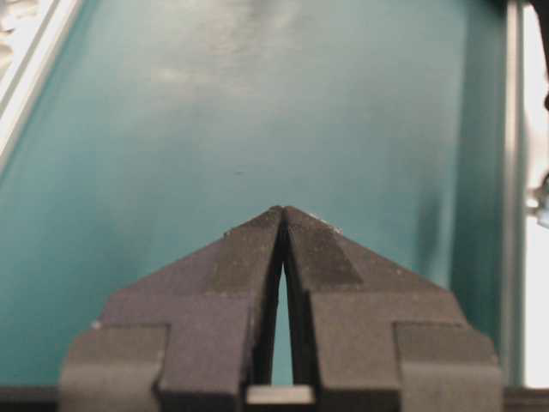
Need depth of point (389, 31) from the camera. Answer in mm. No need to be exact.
roughly 310 millimetres
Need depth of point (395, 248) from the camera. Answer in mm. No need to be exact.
roughly 254 millimetres
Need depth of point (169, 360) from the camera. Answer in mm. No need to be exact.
roughly 68 millimetres
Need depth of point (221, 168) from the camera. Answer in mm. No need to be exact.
roughly 267 millimetres
